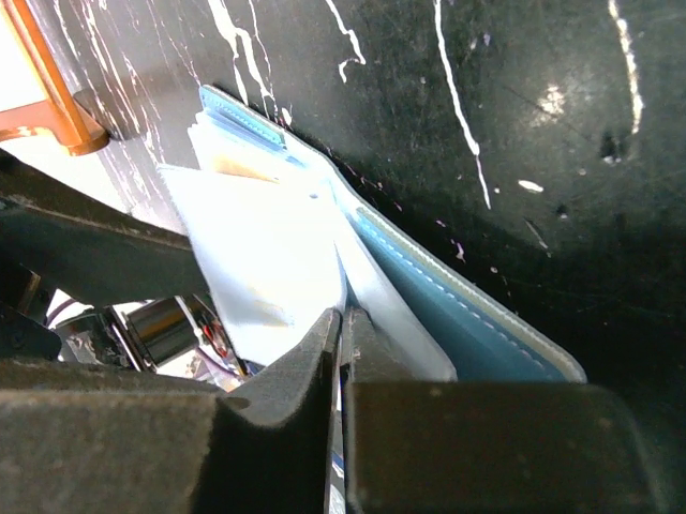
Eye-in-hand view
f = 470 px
The depth gap between the surface at (364,251) and the farther surface at (265,130) is 2.4 centimetres.
The Euclidean distance from the surface at (265,130) to the surface at (377,315) measures 6.4 centimetres.
The distance from the camera to the surface at (127,30) is 22.8 centimetres.
Of the surface at (256,323) and the surface at (225,200), the shallower in depth is the surface at (225,200).
In camera coordinates, the surface at (549,133) has a depth of 6.6 centimetres.
